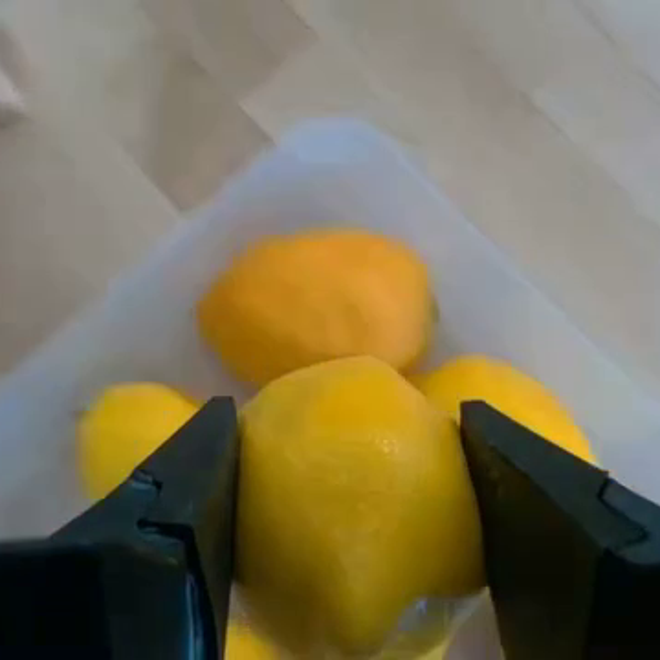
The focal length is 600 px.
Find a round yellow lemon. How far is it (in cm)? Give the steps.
Pixel: (140, 411)
Opposite edges: (79, 471), (164, 386)
Size in the image = √((164 − 79)² + (471 − 386)²) = 120 px
True size ≈ 3.4 cm
Depth = focal length × true size ÷ size in the image = 600 × 3.4 ÷ 120 = 17.0 cm
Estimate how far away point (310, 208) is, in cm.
23.8
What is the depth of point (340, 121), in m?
0.24
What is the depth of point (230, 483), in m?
0.07
